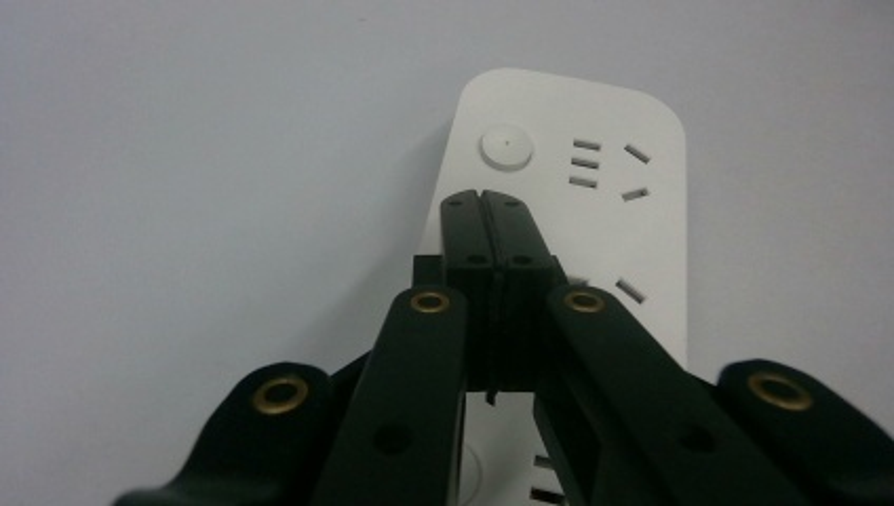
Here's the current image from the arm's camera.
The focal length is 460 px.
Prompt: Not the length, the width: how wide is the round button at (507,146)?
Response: 15 millimetres

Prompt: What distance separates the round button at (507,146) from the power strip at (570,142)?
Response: Roughly 20 millimetres.

